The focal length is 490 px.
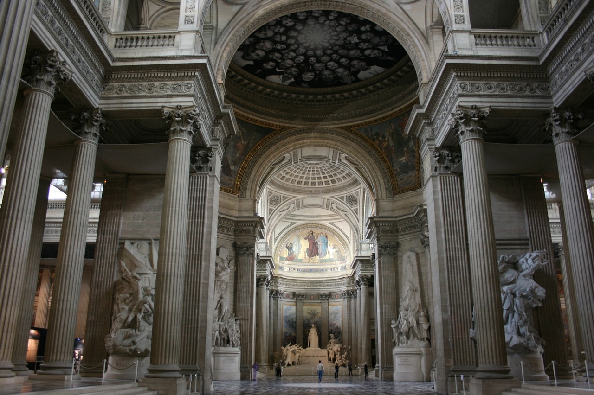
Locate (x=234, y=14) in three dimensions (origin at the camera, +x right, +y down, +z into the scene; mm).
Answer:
(-2207, -6489, 17500)

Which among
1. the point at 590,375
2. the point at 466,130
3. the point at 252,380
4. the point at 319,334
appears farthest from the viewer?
the point at 319,334

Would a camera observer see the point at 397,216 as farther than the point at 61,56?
Yes

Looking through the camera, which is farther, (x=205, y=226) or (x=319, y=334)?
(x=319, y=334)

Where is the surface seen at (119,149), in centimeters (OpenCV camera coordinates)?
(-526, -141, 1463)

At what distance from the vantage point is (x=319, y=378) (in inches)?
979

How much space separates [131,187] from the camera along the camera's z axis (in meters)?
16.2

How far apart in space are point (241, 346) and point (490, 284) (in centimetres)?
1757

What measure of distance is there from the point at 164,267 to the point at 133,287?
3244 mm

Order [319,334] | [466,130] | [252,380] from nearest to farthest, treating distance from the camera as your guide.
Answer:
[466,130] < [252,380] < [319,334]

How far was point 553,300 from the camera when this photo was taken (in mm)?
14562

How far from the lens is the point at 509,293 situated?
45.0ft

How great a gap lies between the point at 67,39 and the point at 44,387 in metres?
7.60

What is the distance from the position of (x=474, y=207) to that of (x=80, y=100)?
10.5m

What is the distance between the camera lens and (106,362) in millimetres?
14320

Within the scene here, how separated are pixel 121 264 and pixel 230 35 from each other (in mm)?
8522

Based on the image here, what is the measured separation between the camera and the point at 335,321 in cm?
4475

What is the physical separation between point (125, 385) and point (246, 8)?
1296 centimetres

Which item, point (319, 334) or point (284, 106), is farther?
point (319, 334)

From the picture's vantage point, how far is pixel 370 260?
1411 inches

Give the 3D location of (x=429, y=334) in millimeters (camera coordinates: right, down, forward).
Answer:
(6332, 6576, 23656)

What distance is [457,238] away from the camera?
567 inches

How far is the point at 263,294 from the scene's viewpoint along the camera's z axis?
36.3 metres
